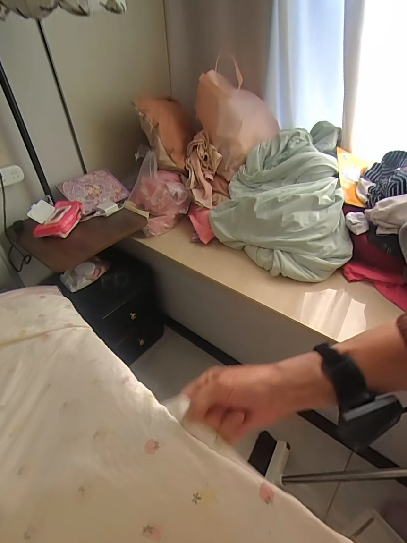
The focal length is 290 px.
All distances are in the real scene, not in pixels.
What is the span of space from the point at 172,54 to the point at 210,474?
1.404 m

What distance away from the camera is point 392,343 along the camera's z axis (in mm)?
322

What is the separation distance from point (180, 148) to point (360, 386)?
0.966m

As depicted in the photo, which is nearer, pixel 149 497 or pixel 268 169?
pixel 149 497

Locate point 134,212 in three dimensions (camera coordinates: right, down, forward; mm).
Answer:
(-241, -207, 1029)

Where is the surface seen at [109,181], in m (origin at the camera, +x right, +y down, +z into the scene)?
(-0.355, -0.339, 1.103)

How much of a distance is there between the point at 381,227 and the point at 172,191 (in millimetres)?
682

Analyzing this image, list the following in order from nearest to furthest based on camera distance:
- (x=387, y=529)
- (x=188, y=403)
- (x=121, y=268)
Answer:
1. (x=188, y=403)
2. (x=387, y=529)
3. (x=121, y=268)

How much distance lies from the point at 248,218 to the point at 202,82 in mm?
471

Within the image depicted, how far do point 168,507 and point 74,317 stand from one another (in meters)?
0.564

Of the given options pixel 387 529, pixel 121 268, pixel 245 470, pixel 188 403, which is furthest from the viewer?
pixel 121 268

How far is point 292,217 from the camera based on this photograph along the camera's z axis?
89.0cm

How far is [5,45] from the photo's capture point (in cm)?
77.8

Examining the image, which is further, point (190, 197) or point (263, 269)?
point (190, 197)

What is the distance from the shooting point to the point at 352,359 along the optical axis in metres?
0.334

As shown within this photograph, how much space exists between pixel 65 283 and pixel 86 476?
2.832 feet

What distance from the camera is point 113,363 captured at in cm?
51.5

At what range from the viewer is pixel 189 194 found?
3.599 feet

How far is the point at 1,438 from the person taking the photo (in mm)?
497

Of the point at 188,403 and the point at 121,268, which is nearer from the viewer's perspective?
the point at 188,403

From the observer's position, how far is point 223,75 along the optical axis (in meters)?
1.093

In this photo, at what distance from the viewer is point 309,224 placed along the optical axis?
0.878 meters

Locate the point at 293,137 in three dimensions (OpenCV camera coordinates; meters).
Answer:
(0.310, -0.460, 1.005)
